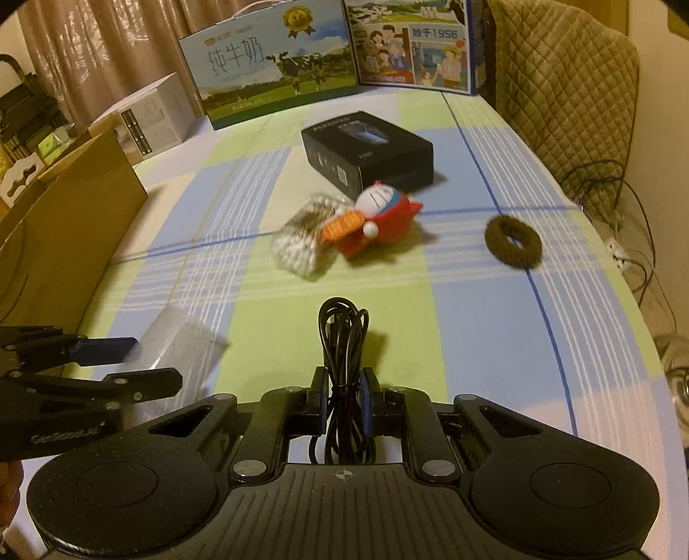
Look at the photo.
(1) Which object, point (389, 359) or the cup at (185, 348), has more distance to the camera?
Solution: The cup at (185, 348)
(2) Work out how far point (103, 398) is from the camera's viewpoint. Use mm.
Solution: 114 mm
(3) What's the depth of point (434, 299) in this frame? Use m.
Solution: 0.212 m
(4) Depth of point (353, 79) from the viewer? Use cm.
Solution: 45.7 cm
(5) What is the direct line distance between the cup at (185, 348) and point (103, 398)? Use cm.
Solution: 10.8 cm
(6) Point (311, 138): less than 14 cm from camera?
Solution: No
